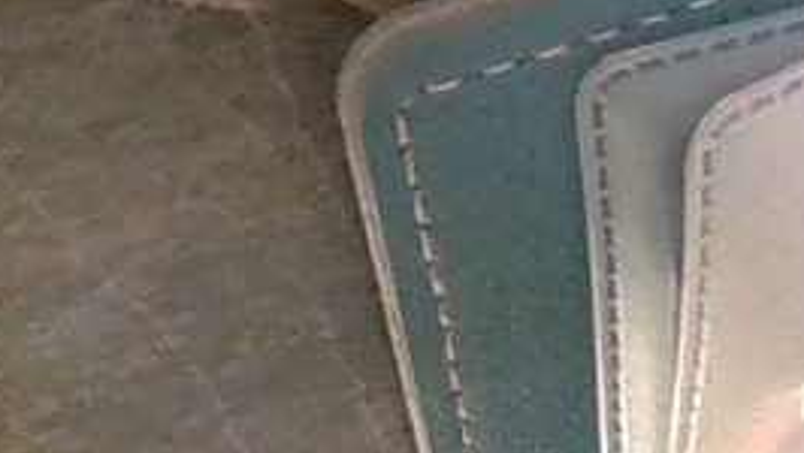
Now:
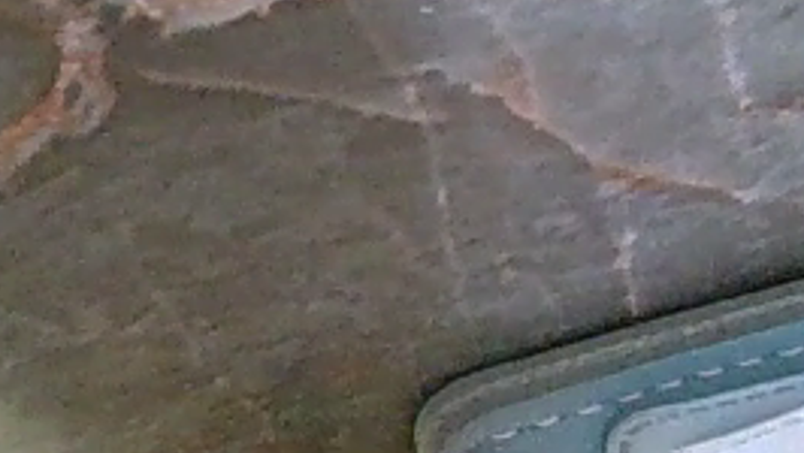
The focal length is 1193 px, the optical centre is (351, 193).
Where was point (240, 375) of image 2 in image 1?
[125, 278]
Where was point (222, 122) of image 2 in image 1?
[47, 17]
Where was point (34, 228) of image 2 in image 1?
out of view
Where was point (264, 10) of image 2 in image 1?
out of view
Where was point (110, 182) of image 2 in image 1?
out of view
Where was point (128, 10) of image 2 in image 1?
out of view
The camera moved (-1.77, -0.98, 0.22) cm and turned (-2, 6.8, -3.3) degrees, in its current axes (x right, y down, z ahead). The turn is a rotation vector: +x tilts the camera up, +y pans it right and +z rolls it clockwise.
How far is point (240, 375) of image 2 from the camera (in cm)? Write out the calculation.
In image 1: (125, 278)
Lens distortion: small
With the camera's turn undone = (125, 278) rotated by (2, -6.8, 3.3) degrees = (-29, 220)
Disparity in x = -29 − 240 = -269 px
Pixels from centre = -29 − 351 = -380 px
Depth = (focal length × move right − pixels from centre × move ahead) / disparity = (1193 × (-1.77) − (-380) × 0.22) / (-269) = (-2111.61 − (-83.6)) / (-269) = -2028.01 / (-269) = 7.5 cm
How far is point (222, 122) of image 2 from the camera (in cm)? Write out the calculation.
In image 1: (47, 17)
Lens distortion: small
With the camera's turn undone = (47, 17) rotated by (2, -6.8, 3.3) degrees = (-99, -56)
Disparity in x = -99 − 222 = -321 px
Pixels from centre = -99 − 351 = -450 px
Depth = (focal length × move right − pixels from centre × move ahead) / disparity = (1193 × (-1.77) − (-450) × 0.22) / (-321) = (-2111.61 − (-99)) / (-321) = -2012.61 / (-321) = 6.3 cm
